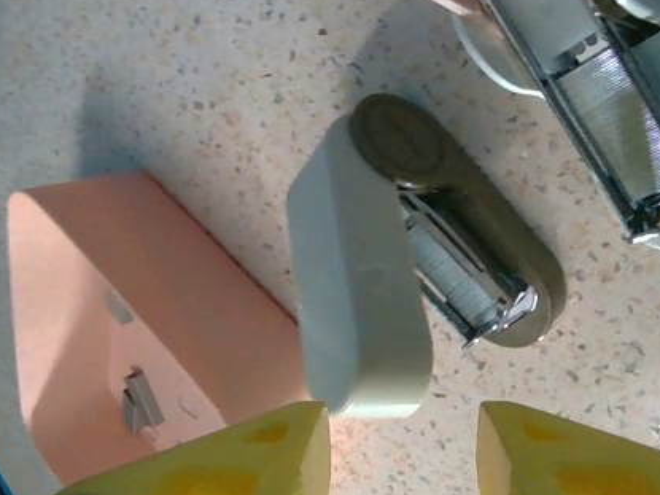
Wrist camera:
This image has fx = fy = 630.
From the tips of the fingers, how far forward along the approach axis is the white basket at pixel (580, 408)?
not in this picture
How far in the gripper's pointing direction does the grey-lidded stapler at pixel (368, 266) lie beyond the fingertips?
31 mm
